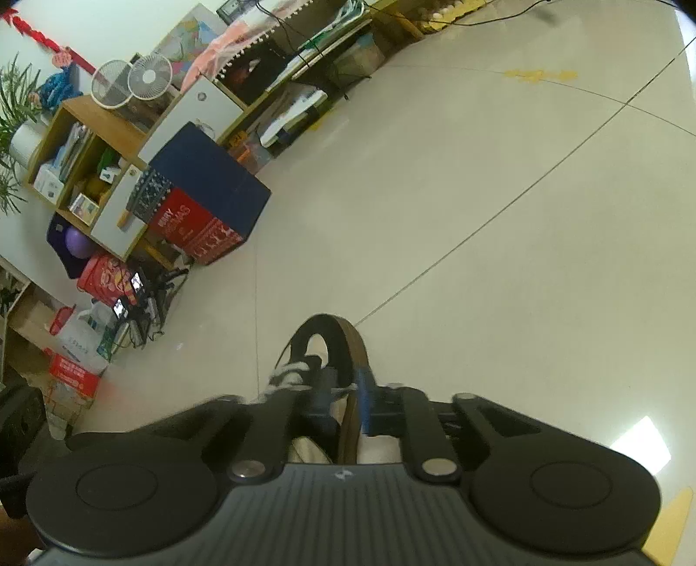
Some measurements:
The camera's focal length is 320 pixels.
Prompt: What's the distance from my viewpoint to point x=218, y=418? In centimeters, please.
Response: 7.3

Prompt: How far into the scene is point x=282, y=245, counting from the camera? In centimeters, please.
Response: 57.7

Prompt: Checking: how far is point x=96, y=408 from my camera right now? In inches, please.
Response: 45.4

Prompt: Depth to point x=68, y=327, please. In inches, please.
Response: 48.4

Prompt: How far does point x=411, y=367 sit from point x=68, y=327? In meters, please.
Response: 1.787

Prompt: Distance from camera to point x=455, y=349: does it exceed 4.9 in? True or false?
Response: true

